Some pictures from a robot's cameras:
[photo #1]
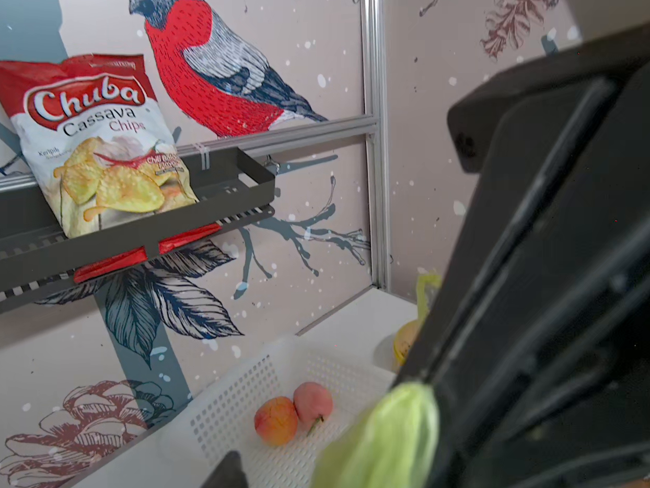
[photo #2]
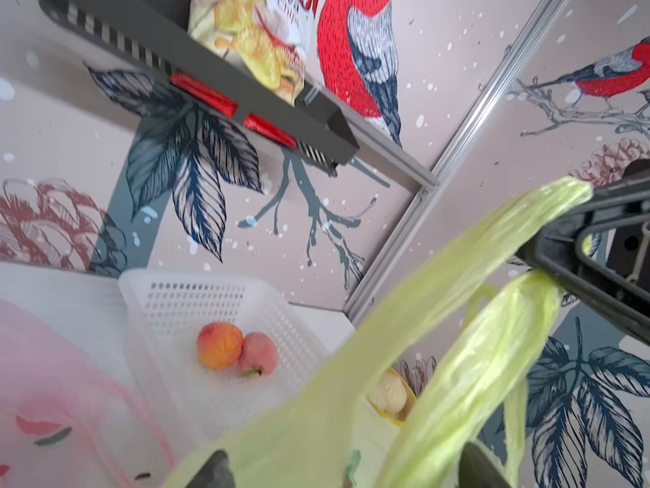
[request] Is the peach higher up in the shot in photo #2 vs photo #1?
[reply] Yes.
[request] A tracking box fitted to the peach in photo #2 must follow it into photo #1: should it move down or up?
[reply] Down.
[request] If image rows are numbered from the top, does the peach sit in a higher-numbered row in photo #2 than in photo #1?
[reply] No.
